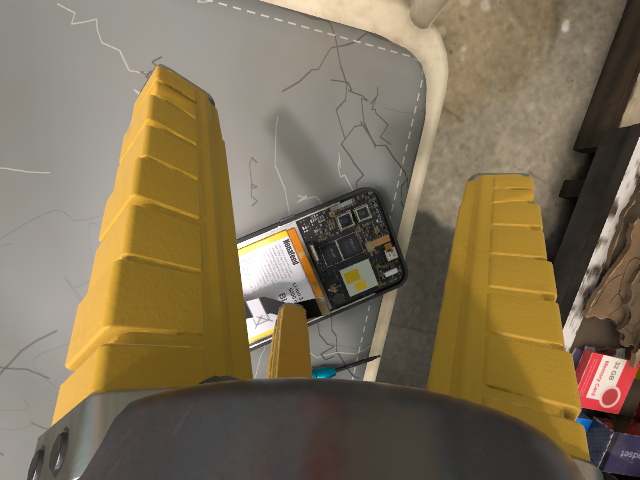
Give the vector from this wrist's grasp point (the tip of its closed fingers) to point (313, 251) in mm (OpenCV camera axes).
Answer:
(-6, 18, 59)

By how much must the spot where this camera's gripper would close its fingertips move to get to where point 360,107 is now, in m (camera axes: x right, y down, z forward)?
(0.025, -0.078, 0.064)

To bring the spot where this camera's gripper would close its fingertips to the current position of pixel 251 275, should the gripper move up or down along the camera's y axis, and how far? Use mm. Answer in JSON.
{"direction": "down", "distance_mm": 34}

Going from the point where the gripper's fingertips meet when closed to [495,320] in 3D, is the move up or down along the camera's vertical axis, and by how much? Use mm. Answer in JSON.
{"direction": "down", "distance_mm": 29}

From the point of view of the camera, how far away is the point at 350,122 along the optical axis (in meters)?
0.200

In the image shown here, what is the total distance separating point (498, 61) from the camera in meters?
0.622

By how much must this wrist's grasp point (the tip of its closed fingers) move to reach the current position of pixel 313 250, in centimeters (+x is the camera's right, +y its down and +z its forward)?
(-0.6, 1.7, 5.8)

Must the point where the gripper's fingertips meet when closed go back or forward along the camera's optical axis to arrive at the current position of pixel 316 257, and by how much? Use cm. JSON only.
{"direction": "forward", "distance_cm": 5.9}

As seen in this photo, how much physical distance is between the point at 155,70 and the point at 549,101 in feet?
2.692

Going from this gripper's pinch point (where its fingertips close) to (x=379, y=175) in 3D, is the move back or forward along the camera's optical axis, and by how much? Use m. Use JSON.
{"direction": "forward", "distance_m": 0.073}

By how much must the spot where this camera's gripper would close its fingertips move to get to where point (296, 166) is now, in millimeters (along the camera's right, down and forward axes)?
(-18, -39, 66)

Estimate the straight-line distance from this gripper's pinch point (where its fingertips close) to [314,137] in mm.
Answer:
86

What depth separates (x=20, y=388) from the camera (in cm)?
20.6

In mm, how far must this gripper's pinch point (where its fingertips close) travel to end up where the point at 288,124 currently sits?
92

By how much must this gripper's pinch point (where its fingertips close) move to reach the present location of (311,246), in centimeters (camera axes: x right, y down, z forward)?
(-0.7, 1.5, 5.8)

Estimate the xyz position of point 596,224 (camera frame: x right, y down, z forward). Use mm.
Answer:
(461, -26, 500)

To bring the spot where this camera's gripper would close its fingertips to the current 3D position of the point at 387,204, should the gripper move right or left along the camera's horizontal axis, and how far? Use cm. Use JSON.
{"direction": "right", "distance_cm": 4.6}

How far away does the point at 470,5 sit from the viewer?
598 mm

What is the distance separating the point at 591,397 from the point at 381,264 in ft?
1.882
